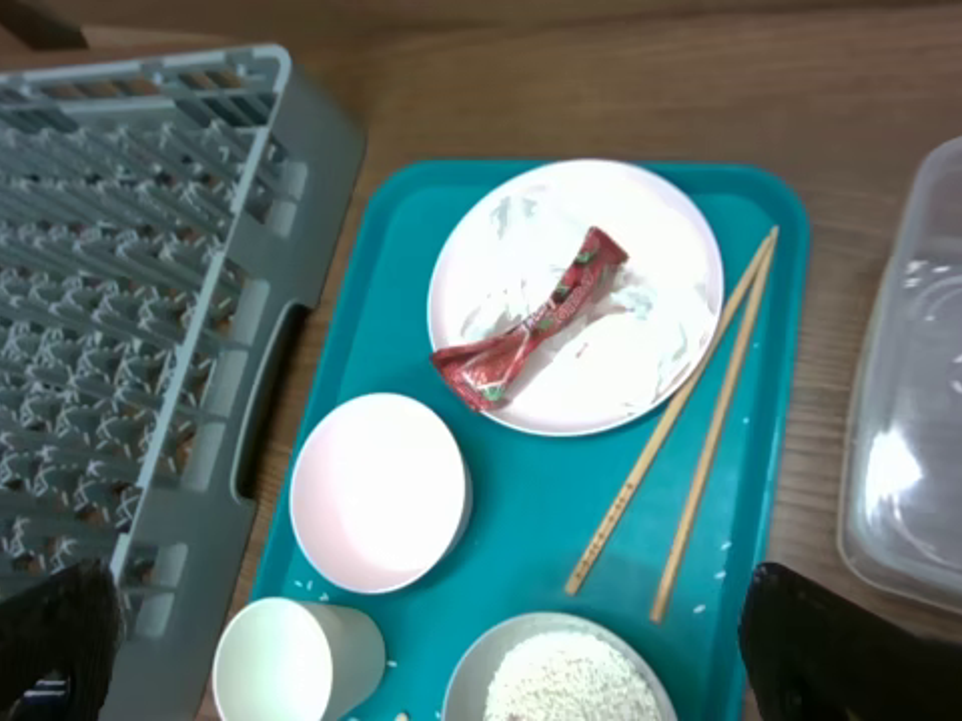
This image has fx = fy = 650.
Operator: Before approaching the cup near (297, 671), how far must I move horizontally and vertically to be lined up? Measure in mm. A rough figure will do.
Robot: 77 mm to the left, 253 mm down
Operator: Along the approach axis only, how far from the fingertips to the white bowl near (381, 501)? Measure in mm. A rough figure will do.
Robot: approximately 282 mm
Operator: distance from camera to the teal tray near (546, 479)? Measure in mm. A rough figure will do.
Robot: approximately 400 mm
Operator: The cup near (297, 671): how far in front of the fingers, along the direction the hand points? Measure in mm. A rough figure will do.
Robot: approximately 196 mm
Operator: The teal tray near (546, 479) — left of the gripper or not? True or false?
Robot: false
Operator: Where is the white bowl near (381, 501) left-right relative to the gripper fingers, and how far? Measure in mm. A rough figure will do.
Robot: 32 mm to the left
